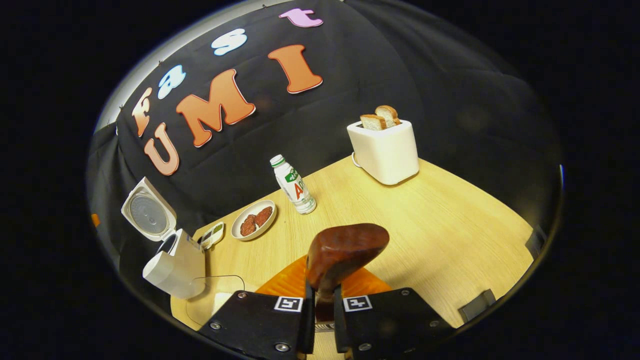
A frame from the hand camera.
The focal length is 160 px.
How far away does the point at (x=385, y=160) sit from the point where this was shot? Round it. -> About 35 centimeters.
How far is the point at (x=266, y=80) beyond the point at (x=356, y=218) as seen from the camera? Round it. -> About 16 centimeters.
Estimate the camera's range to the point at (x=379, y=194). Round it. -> About 40 centimeters.
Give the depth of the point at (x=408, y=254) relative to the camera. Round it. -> About 22 centimeters.
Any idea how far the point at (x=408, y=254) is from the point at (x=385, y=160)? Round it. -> About 23 centimeters.
